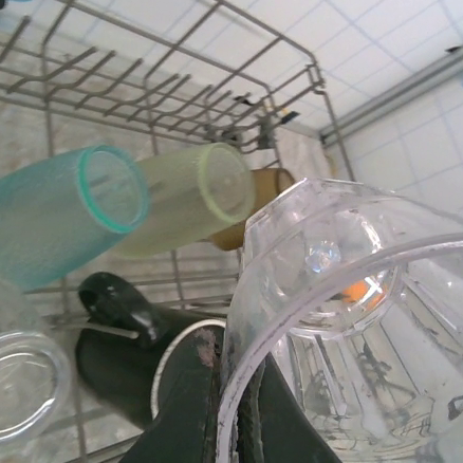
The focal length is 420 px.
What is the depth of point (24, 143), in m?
0.37
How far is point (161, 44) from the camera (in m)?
0.52
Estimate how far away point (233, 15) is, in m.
0.50
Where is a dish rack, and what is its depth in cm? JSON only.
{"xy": [62, 85], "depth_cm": 40.7}
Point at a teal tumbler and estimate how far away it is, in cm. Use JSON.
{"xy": [56, 214], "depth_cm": 22.4}
